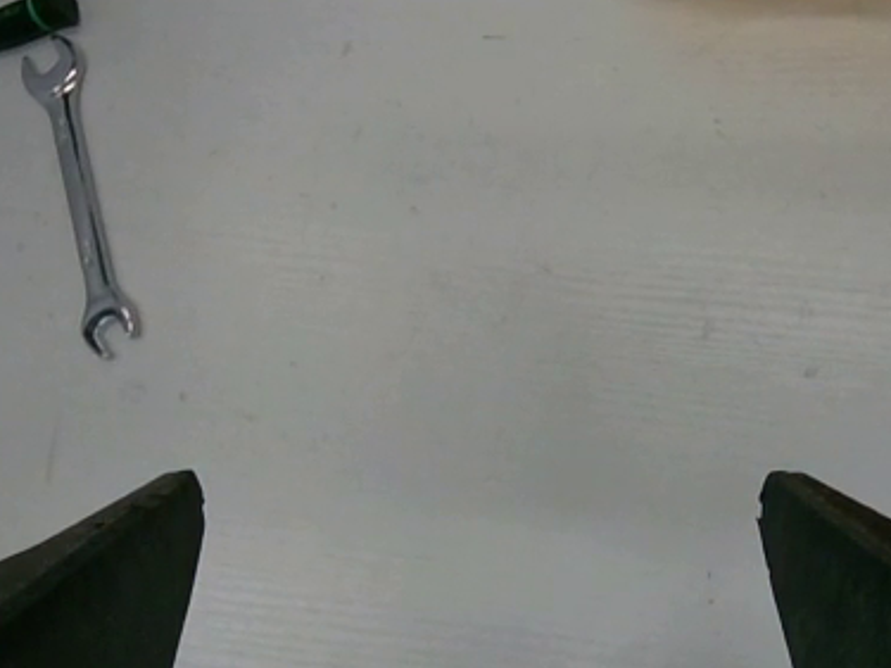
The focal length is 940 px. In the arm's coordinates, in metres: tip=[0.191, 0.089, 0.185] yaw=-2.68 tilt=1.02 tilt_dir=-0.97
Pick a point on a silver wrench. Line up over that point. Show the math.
Silver wrench: at (58, 89)
Going straight down, the gripper lands at: (607, 502)
Gap right in the image ≈ -0.236 m
Gap up in the image ≈ 0.183 m
Image right, in the arm's axes = (cos(yaw), sin(yaw)) = (cos(-2.68), sin(-2.68)) = (-0.895, -0.445)
Image up, in the arm's axes = (-sin(yaw), cos(yaw)) = (0.445, -0.895)
Move = gap right * image right + gap up * image up = -0.236 * (-0.895, -0.445) + 0.183 * (0.445, -0.895) = (0.293, -0.059) m
Target = tip + move = (0.191, 0.089) + (0.293, -0.059) = (0.484, 0.030) m
Length of the move = sqrt(0.293^2 + (-0.059)^2) = 0.299 m
Lined up already (within 0.02 m)? 0.299 >= 0.02, so no
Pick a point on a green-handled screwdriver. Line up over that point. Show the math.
Green-handled screwdriver: at (53, 10)
Going straight down, the gripper lands at: (607, 502)
Gap right in the image ≈ -0.232 m
Gap up in the image ≈ 0.215 m
Image right, in the arm's axes = (cos(yaw), sin(yaw)) = (cos(-2.68), sin(-2.68)) = (-0.895, -0.445)
Image up, in the arm's axes = (-sin(yaw), cos(yaw)) = (0.445, -0.895)
Move = gap right * image right + gap up * image up = -0.232 * (-0.895, -0.445) + 0.215 * (0.445, -0.895) = (0.303, -0.089) m
Target = tip + move = (0.191, 0.089) + (0.303, -0.089) = (0.494, 0.000) m
Length of the move = sqrt(0.303^2 + (-0.089)^2) = 0.316 m
Lined up already (within 0.02 m)? 0.316 >= 0.02, so no
